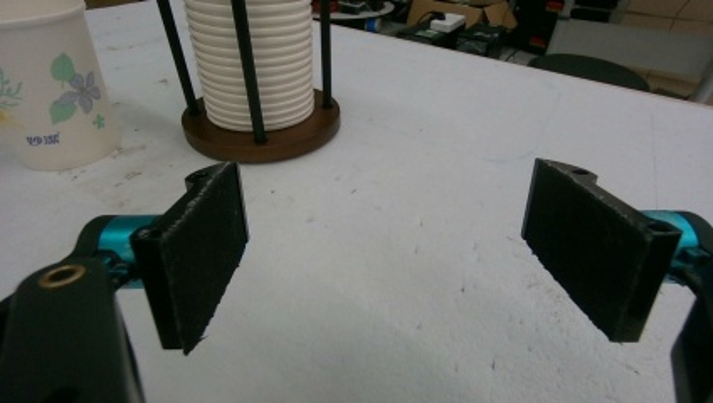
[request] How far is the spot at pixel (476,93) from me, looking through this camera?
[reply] 12.5 inches
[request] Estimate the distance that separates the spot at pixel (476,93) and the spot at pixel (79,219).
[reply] 11.7 inches
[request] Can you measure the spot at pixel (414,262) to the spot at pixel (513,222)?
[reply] 2.5 inches
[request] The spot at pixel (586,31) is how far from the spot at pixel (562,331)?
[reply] 67.7 inches
